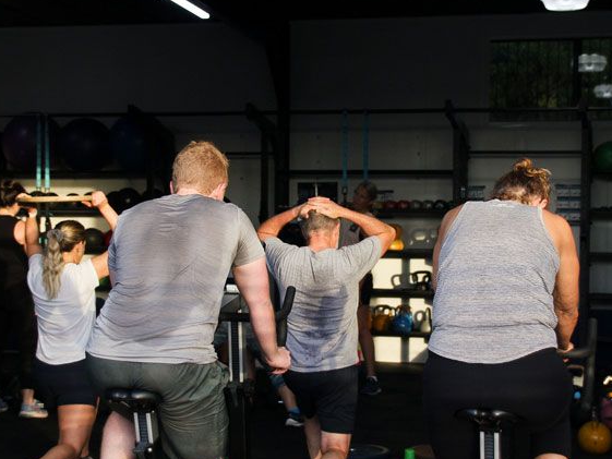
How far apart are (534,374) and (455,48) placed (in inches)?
284

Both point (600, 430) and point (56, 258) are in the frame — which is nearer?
point (56, 258)

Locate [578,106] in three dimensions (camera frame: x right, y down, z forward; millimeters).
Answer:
(2247, -1016, 8623)

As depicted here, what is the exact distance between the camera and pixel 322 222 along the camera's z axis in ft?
14.0

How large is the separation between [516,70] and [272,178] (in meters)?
2.46

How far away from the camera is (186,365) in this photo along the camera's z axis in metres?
2.94

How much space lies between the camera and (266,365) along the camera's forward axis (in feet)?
10.8

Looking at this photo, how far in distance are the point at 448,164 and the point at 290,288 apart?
669cm

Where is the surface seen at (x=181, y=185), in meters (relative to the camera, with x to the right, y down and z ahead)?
(-0.37, -0.13, 3.14)

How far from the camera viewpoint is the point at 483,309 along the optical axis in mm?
2755

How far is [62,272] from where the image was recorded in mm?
4820

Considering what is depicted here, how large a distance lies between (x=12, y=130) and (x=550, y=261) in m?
7.65

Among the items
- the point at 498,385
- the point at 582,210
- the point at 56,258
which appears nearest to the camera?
the point at 498,385

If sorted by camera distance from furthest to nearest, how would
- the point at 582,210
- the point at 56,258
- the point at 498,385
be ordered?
the point at 582,210 → the point at 56,258 → the point at 498,385

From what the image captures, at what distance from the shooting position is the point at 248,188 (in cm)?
997

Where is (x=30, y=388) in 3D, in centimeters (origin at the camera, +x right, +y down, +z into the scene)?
(-179, 103, 677)

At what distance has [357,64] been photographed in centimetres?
978

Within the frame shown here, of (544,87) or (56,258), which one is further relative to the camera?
(544,87)

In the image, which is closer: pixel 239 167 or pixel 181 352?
pixel 181 352

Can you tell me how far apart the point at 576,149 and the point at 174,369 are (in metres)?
7.04

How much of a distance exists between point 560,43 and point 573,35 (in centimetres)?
14

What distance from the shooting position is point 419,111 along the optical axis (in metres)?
9.07

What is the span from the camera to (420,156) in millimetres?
9674
